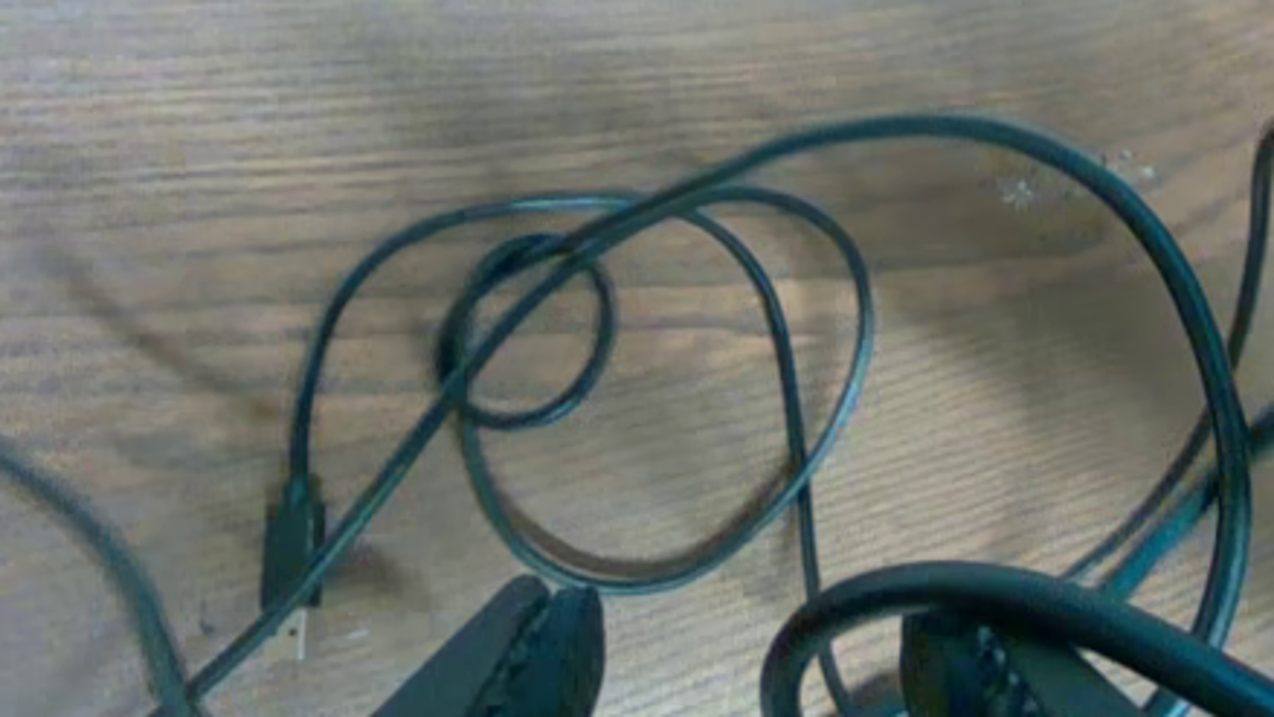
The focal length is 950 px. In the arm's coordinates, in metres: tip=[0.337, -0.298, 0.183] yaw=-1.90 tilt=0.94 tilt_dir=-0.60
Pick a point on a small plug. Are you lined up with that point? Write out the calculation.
Small plug: pixel (294, 521)
Spot straight below the gripper: (509, 693)
Offset right in the image ≈ -0.063 m
Offset up in the image ≈ 0.041 m
Image right, in the arm's axes = (cos(yaw), sin(yaw)) = (cos(-1.90), sin(-1.90)) = (-0.323, -0.946)
Image up, in the arm's axes = (-sin(yaw), cos(yaw)) = (0.946, -0.323)
Move = offset right × image right + offset up × image up = -0.063 × (-0.323, -0.946) + 0.041 × (0.946, -0.323) = (0.059, 0.046) m
Target = tip + move = (0.337, -0.298) + (0.059, 0.046) = (0.396, -0.252) m
Length of the move = √(0.059² + 0.046²) = 0.075 m
Lined up (within 0.02 m)? 0.075 ≥ 0.02, so no
